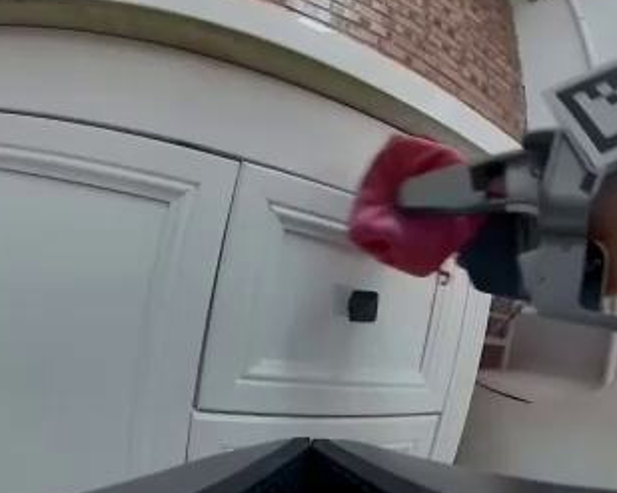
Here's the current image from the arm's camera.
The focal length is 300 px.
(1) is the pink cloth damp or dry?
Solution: Can't tell from the photo, it's blurred and dampness isn't something I can see here.
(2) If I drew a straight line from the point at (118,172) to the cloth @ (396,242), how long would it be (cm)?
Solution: 22.7
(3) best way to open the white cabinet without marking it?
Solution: Grip the knob squarely and pull gently, keeping the jaws off the white painted surface.
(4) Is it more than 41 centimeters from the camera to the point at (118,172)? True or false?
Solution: false
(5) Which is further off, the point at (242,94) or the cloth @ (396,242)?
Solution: point at (242,94)
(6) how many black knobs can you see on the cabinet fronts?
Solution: Just one black knob is visible.
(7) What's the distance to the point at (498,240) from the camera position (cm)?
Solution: 20.5
